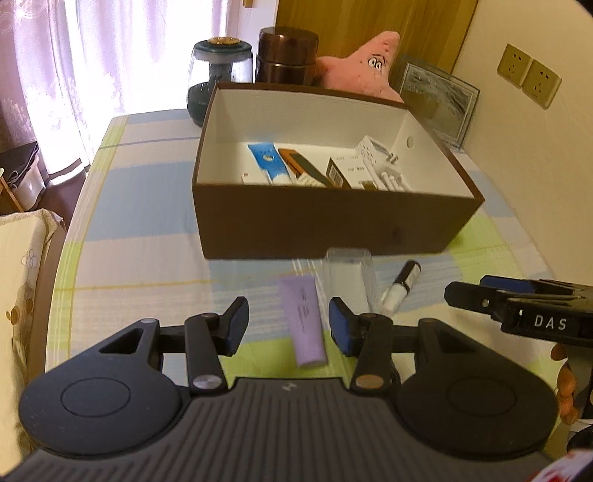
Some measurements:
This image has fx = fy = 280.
Query: Does the small black-and-white bottle near (402, 287) come before or after the image centre in a right-to-left scan?
Result: before
Query: Moving the center of a region of interest from the blue tube near (269, 163) over to the small black-and-white bottle near (402, 287), is the horizontal move to the left or right?
Result: right
Query: From the camera, which is not to the right of the other, the blue tube near (269, 163) or the pink star plush?
Result: the blue tube
Query: Tearing strips off a print of this image starting at its bottom, which of the pink star plush or the blue tube near (269, 163) is torn away first?
Result: the blue tube
Query: If the camera's view of one object were obstructed by the other after lining them up, which would be getting obstructed, the purple tube near (304, 326) or the brown canister?
Result: the brown canister
Query: If the image is revealed gradually from the bottom up, which of the small black-and-white bottle near (402, 287) or the pink star plush appears last?
Result: the pink star plush
